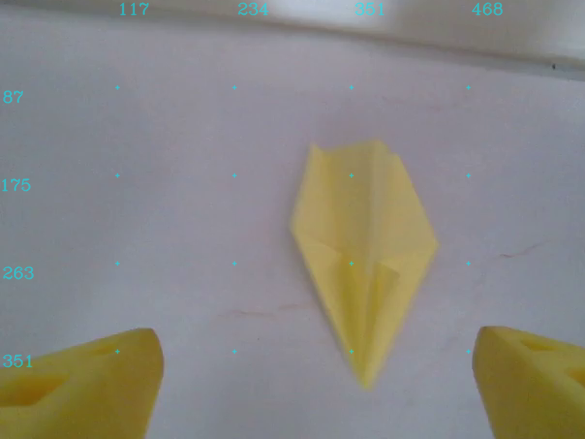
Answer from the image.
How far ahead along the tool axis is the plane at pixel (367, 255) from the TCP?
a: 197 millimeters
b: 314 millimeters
a
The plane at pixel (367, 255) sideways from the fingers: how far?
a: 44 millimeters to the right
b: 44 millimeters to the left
a
